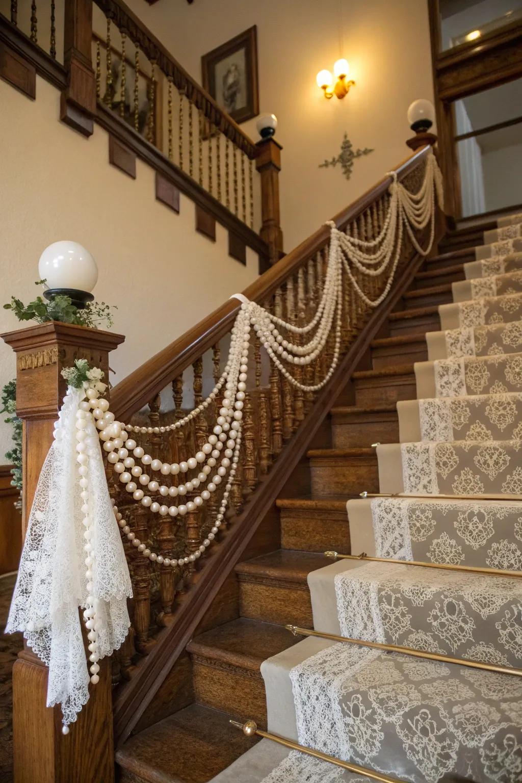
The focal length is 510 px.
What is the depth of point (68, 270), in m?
1.244
